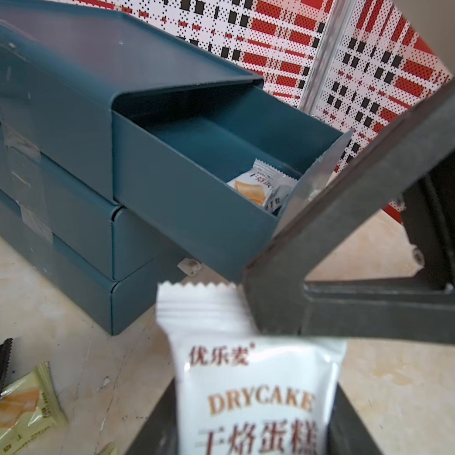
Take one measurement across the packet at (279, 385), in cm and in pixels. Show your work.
Physical size ≈ 3.9 cm
Edge pixels: (175, 385), (337, 385)
Apparent size = 337 − 175 = 162 px
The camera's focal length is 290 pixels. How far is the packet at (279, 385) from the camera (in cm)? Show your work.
Distance from the camera = focal length × physical size ÷ apparent size = 290 × 3.9 ÷ 162 = 7.0 cm
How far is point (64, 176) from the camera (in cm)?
21.9
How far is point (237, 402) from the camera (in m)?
0.069
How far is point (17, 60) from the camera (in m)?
0.190
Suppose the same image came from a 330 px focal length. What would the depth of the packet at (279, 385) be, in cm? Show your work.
Distance from the camera = focal length × physical size ÷ apparent size = 330 × 3.9 ÷ 162 = 7.9 cm
